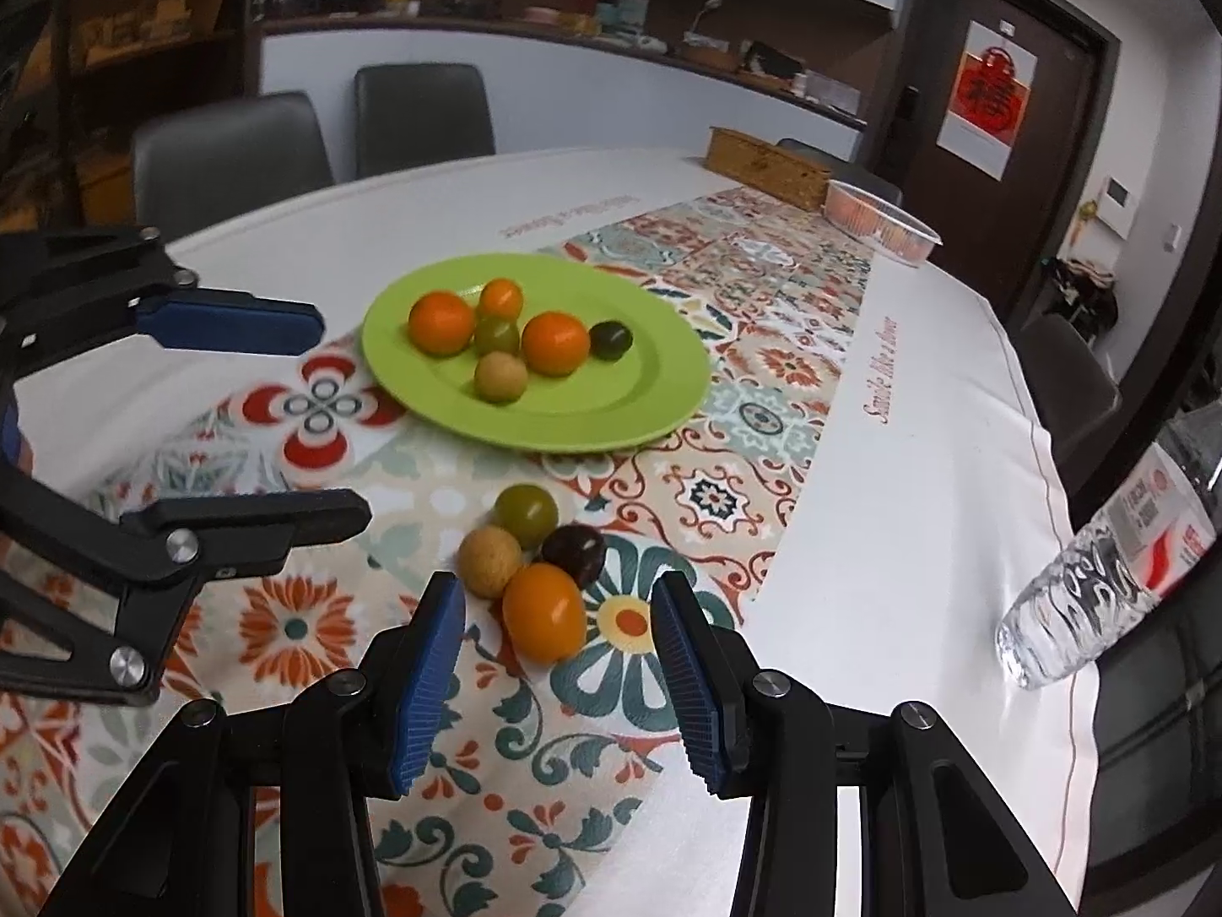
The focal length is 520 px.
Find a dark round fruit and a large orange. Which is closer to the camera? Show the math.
Dark round fruit: pixel (575, 550), depth ≈ 19.6 cm
Large orange: pixel (557, 344), depth ≈ 28.8 cm
Depths: 19.6 < 28.8
Answer: dark round fruit
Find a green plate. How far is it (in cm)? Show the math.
Location: (613, 405)
Opposite edges: (364, 319), (707, 387)
Size in pixels = √((707 - 364)² + (387 - 319)²) = 350 px
True size ≈ 21.1 cm
Depth = focal length · true size / size in pixels = 520 · 21.1 / 350 = 31.3 cm
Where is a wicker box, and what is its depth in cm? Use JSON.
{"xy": [786, 176], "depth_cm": 85.5}
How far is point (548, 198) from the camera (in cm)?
58.5
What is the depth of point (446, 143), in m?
1.04
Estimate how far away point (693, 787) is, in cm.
15.4
